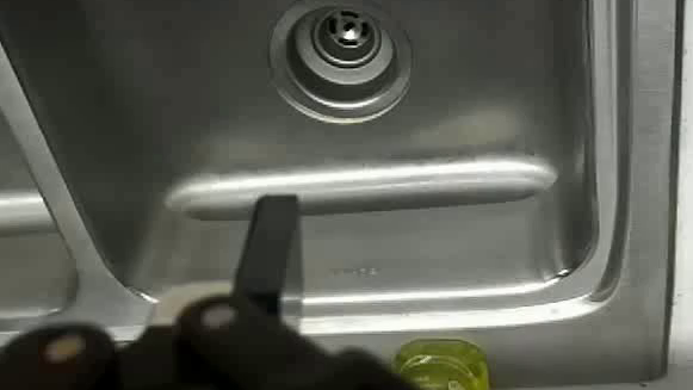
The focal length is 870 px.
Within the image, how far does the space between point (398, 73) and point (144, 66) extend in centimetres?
19.8

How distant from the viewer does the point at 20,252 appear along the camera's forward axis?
76.1 centimetres

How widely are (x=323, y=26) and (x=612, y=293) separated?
0.287 m

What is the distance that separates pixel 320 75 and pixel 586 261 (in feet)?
0.817

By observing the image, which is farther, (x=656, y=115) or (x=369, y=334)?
(x=369, y=334)

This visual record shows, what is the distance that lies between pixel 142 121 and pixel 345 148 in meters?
0.164

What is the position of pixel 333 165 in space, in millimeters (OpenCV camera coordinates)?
(-11, -25, 727)

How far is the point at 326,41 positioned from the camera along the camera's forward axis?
0.670 m

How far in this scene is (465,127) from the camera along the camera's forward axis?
0.684 m

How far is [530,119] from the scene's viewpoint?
659 millimetres

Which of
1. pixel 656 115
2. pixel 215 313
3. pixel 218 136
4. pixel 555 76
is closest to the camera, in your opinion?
pixel 215 313

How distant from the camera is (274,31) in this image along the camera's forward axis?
0.658 meters

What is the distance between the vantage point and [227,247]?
726 mm

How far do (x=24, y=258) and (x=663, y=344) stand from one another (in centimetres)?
51.8

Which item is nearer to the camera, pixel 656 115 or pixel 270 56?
pixel 656 115

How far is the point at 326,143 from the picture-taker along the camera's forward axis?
71.6cm

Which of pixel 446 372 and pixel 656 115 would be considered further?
pixel 446 372

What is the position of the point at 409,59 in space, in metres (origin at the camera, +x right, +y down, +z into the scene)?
(0.048, -0.104, 0.659)

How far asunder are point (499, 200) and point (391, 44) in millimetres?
150

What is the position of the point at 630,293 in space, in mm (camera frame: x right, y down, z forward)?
(195, 67, 602)

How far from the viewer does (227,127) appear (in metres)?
0.717

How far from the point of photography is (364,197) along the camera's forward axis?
0.723m

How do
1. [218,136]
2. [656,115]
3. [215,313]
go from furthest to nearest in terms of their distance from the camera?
[218,136], [656,115], [215,313]
